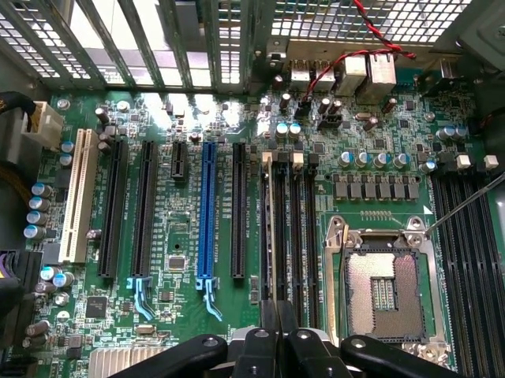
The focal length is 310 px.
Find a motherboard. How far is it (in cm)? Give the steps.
Pixel: (216, 205)
Opposite edges: (28, 236), (425, 228)
Size in pixels = √((425 − 28)² + (236 − 228)²) = 397 px
Physical size ≈ 26.1 cm
Distance from the camera = focal length × physical size ÷ size in pixels = 310 × 26.1 ÷ 397 = 20.4 cm
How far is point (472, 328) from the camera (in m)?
0.20
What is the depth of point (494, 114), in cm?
22.2
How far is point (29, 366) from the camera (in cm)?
17.7
